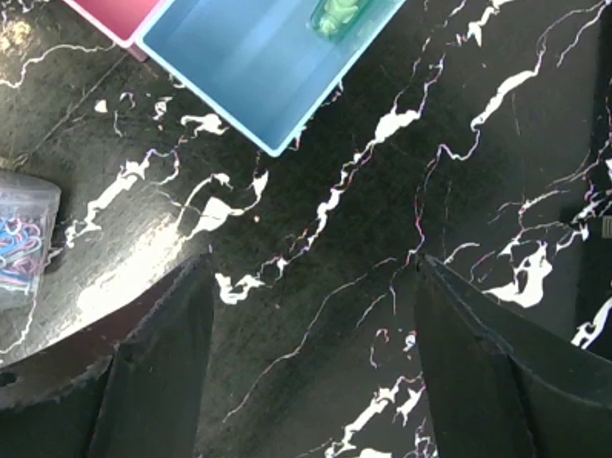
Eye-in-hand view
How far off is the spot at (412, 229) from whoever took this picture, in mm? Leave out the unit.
341
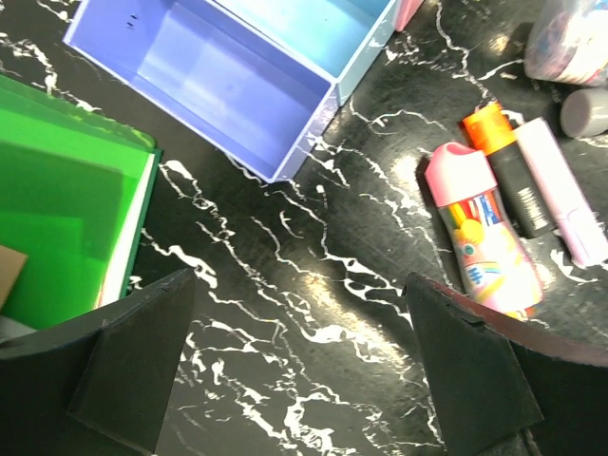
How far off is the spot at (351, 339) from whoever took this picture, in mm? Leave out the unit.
311
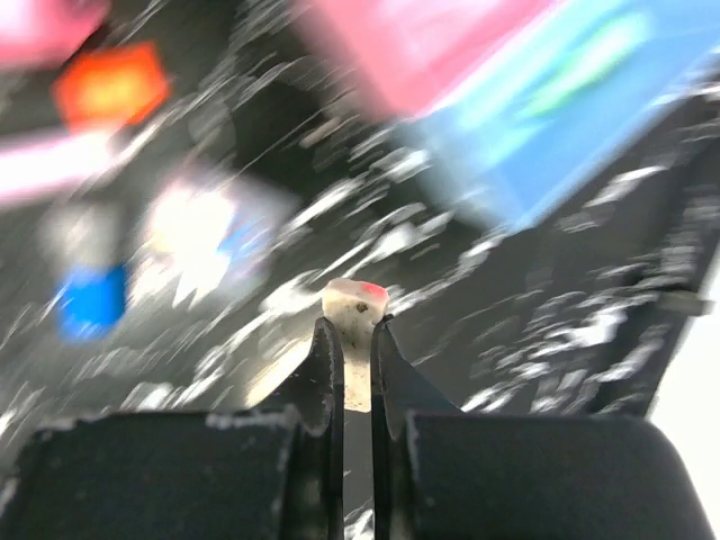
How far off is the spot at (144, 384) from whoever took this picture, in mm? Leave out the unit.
265
